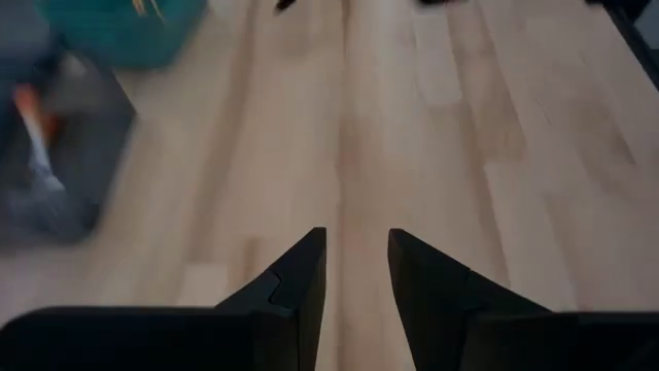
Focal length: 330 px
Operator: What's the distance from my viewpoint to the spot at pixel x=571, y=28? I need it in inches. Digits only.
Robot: 16.3
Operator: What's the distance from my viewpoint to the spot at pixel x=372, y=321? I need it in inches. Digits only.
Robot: 10.2
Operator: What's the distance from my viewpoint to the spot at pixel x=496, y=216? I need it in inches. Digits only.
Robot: 11.6
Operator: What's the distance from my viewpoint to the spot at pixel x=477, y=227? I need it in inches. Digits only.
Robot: 11.4
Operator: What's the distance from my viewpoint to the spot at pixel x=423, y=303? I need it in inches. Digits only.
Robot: 3.0
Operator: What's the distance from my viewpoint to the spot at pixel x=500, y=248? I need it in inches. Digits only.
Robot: 11.0
